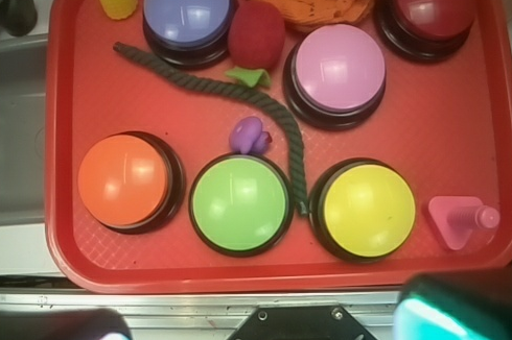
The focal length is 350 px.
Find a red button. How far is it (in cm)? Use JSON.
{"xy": [434, 0], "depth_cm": 26.6}
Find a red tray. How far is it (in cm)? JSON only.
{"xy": [66, 107], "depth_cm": 29.2}
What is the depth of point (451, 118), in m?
0.296
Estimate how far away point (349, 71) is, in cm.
26.4
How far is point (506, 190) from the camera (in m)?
0.288
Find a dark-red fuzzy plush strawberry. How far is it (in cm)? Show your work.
Location: (255, 32)
Edge pixels: (249, 68), (265, 2)
Apparent size = sqrt((265 - 249)^2 + (68 - 2)^2) = 68 px
Actual size ≈ 5.3 cm
Depth = focal length * actual size / apparent size = 350 * 5.3 / 68 = 27.3 cm
